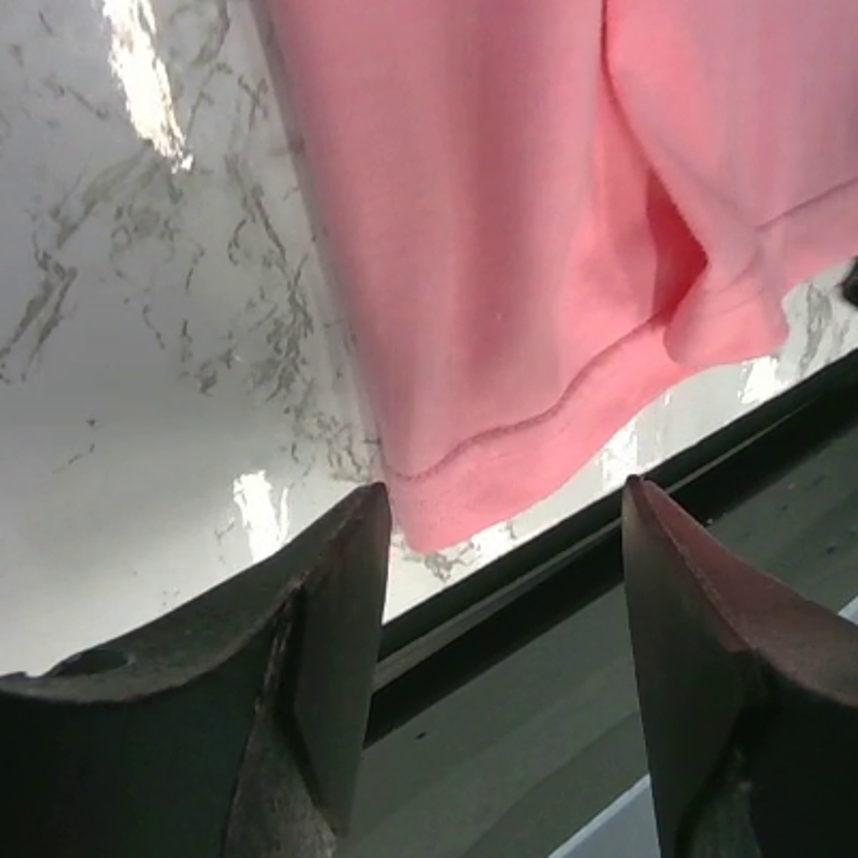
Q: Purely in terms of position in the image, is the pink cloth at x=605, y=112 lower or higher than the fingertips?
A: higher
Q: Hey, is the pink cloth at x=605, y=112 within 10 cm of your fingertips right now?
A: yes
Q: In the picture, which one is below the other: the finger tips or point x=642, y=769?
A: point x=642, y=769
